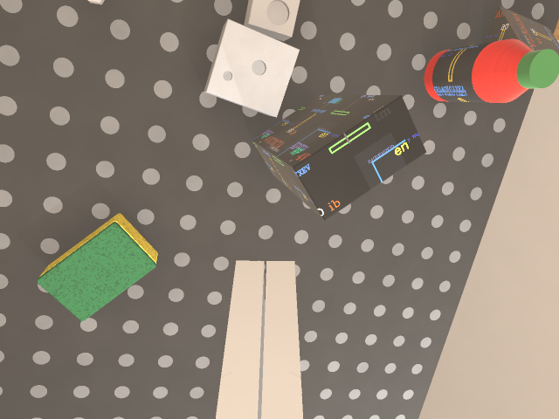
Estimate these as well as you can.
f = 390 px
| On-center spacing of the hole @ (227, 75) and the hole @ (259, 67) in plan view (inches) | 1 inch |
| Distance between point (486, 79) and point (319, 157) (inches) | 8 inches |
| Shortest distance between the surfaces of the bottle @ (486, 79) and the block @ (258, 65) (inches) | 6 inches |
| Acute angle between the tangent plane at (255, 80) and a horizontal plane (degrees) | 0° |
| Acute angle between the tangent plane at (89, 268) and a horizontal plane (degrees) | 0° |
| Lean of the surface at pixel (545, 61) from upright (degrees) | 90° |
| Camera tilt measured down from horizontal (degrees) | 69° |
